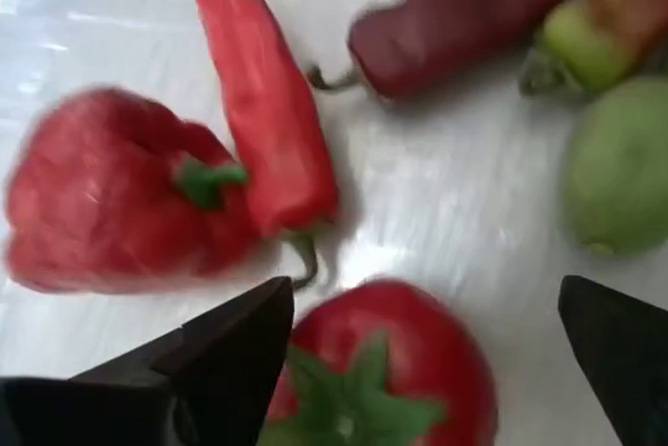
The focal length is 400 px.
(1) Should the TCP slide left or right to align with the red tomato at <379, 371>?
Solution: left
